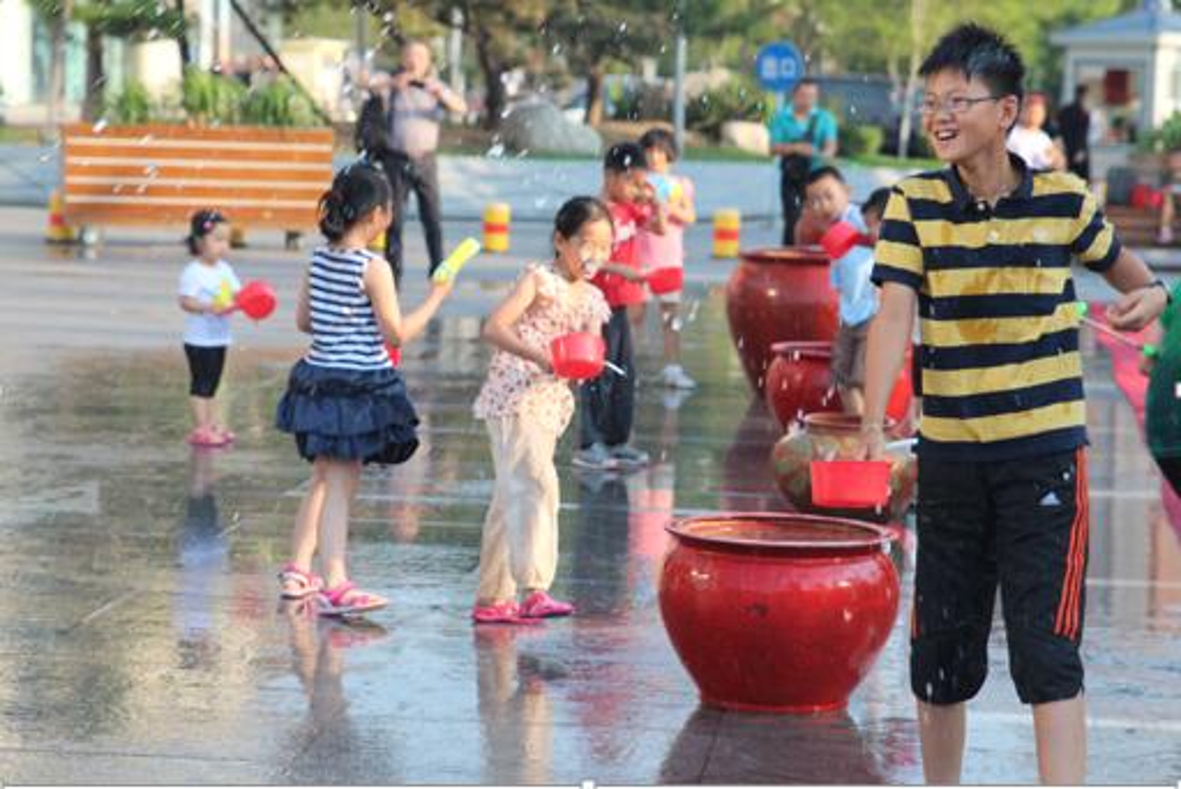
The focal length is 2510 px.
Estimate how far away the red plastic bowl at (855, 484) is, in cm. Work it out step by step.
Edges: (810, 485), (890, 484)
True span ≈ 18.1 cm
Span in the image = √((890 − 810)² + (485 − 484)²) = 80 px
Distance = focal length × true span ÷ span in the image = 2510 × 18.1 ÷ 80 = 567.9 cm
